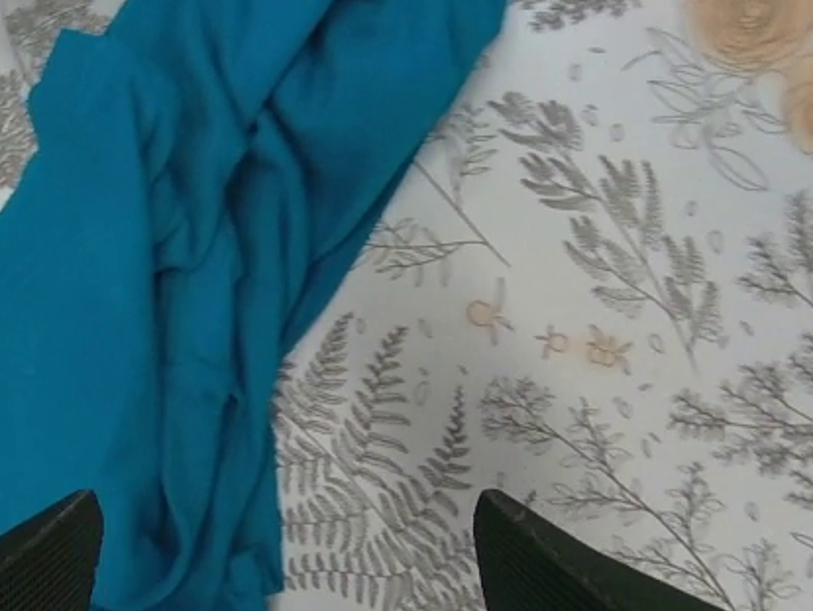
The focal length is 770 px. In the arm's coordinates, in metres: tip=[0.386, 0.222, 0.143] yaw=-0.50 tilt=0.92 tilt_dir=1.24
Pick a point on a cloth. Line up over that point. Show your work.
Cloth: pixel (260, 95)
Spot straight below the gripper: (372, 472)
Offset right in the picture ≈ -0.028 m
Offset up in the picture ≈ 0.118 m
Picture right, in the arm's axes = (cos(yaw), sin(yaw)) = (cos(-0.50), sin(-0.50)) = (0.878, -0.479)
Picture up, in the arm's axes = (-sin(yaw), cos(yaw)) = (0.479, 0.878)
Move = offset right × picture right + offset up × picture up = -0.028 × (0.878, -0.479) + 0.118 × (0.479, 0.878) = (0.032, 0.117) m
New position = tip + move = (0.386, 0.222) + (0.032, 0.117) = (0.418, 0.339) m
Length of the move = √(0.032² + 0.117²) = 0.121 m
Already lined up (within 0.02 m)? 0.121 ≥ 0.02, so no
